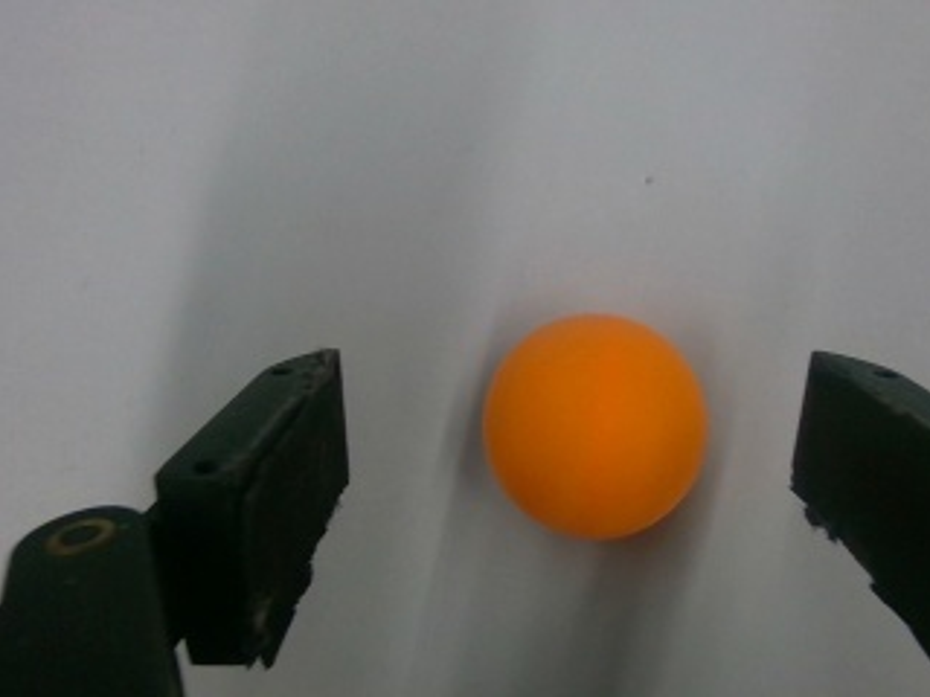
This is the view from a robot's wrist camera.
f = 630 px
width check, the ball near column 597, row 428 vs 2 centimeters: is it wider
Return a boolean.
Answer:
true
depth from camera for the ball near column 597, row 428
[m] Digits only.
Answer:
0.108
